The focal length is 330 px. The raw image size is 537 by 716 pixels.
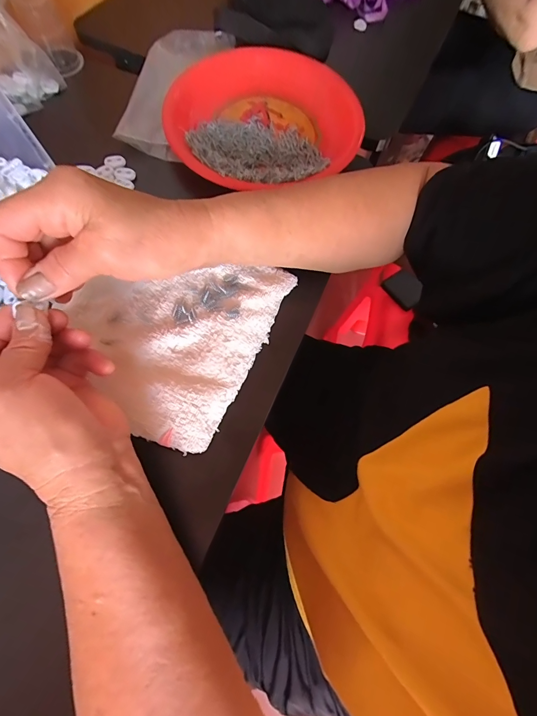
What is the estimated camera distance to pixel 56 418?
180mm

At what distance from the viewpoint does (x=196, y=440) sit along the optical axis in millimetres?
251

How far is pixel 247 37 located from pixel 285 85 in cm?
9.2

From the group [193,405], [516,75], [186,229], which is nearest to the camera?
[186,229]

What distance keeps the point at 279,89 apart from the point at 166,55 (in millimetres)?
168

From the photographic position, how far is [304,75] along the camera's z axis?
0.42 m

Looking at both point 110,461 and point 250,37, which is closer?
point 110,461

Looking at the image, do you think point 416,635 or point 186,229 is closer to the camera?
point 416,635

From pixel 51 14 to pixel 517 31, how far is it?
3.050ft

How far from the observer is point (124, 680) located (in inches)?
6.35

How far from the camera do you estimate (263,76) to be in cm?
43.0

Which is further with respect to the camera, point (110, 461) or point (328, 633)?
point (328, 633)

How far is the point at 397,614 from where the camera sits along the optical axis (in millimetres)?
177

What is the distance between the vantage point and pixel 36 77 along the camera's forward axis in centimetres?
40.7

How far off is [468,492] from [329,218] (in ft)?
0.71

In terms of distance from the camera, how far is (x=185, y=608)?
186 millimetres

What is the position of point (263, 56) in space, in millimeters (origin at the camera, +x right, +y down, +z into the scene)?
(-7, -384, 425)

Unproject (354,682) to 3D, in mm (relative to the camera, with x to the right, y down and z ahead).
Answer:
(49, 185, 190)

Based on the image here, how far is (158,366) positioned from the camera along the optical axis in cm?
27.7

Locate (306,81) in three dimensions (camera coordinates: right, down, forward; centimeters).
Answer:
(4.9, -35.0, 42.3)

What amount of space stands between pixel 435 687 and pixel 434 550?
0.06m

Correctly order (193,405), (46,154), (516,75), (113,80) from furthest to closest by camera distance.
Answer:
(516,75)
(113,80)
(46,154)
(193,405)

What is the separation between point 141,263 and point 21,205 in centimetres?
6.6
